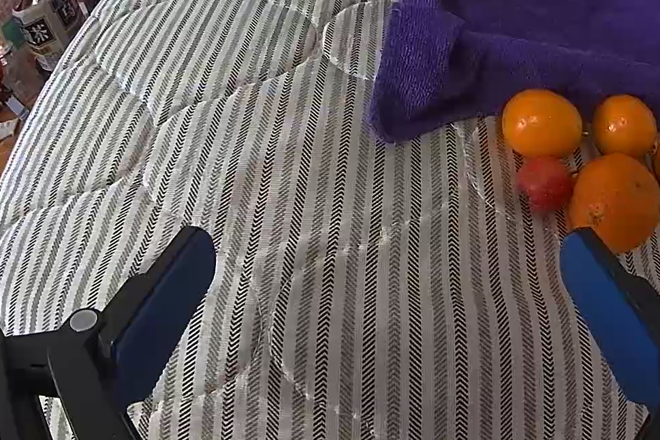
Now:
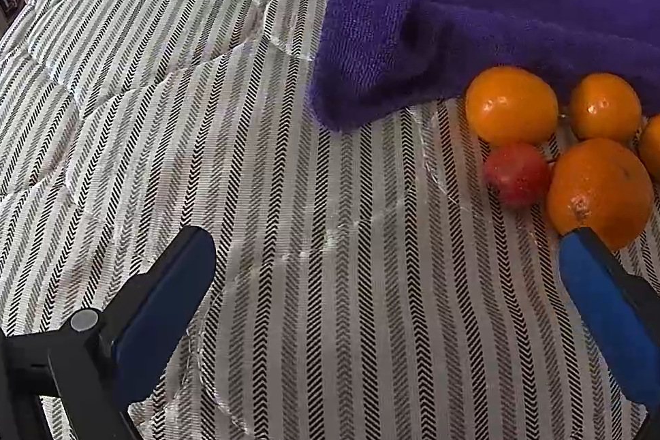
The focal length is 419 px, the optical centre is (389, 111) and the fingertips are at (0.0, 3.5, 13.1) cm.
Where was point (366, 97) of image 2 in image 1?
[418, 114]
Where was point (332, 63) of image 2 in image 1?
[389, 85]
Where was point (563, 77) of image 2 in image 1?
[588, 99]
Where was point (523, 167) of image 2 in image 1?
[549, 177]
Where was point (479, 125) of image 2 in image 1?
[514, 140]
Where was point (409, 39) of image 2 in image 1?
[454, 65]
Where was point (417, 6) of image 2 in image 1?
[461, 36]
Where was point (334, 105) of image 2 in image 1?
[389, 121]
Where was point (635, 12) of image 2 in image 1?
out of view
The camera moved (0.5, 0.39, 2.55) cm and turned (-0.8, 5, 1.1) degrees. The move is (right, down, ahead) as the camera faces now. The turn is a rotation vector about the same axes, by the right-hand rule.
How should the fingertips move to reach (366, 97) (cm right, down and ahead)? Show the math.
Match in image 1: (418, 114)
Lens distortion: small
Corrected for the turn = (418, 114) rotated by (0.8, -5, -1.1) degrees = (381, 108)
Disparity in x = 381 - 366 = 15 px
Pixels from centre = 381 - 389 = -8 px
Depth = (focal length · move right - pixels from centre · move ahead) / disparity = (419 · 0.5 - (-8) · 2.55) / 15 = (209.5 - (-20.4)) / 15 = 229.9 / 15 = 15.3 cm
Right of the camera = (x - centre x) · depth / focal length = (366 - 389) · 15.3 / 419 = -0.8 cm
Down from the camera = (y - centre y) · depth / focal length = (97 - 111) · 15.3 / 419 = -0.5 cm
Offset = (right, down, depth) - fingertips = (-0.8, -0.5, 15.3) - (0.0, 3.5, 13.1) = (-0.8, -4.0, 2.2) cm
Between the fingers? no
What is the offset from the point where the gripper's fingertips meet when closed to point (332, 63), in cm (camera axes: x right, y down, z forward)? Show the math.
Match in image 1: (389, 85)
Lens distortion: small
Corrected for the turn = (389, 85) rotated by (0.8, -5, -1.1) degrees = (352, 79)
Disparity in x = 352 - 332 = 20 px
Pixels from centre = 352 - 389 = -37 px
Depth = (focal length · move right - pixels from centre · move ahead) / disparity = (419 · 0.5 - (-37) · 2.55) / 20 = (209.5 - (-94.35)) / 20 = 303.85 / 20 = 15.2 cm
Right of the camera = (x - centre x) · depth / focal length = (332 - 389) · 15.2 / 419 = -2.1 cm
Down from the camera = (y - centre y) · depth / focal length = (63 - 111) · 15.2 / 419 = -1.7 cm
Offset = (right, down, depth) - fingertips = (-2.1, -1.7, 15.2) - (0.0, 3.5, 13.1) = (-2.1, -5.2, 2.1) cm
Between the fingers? no
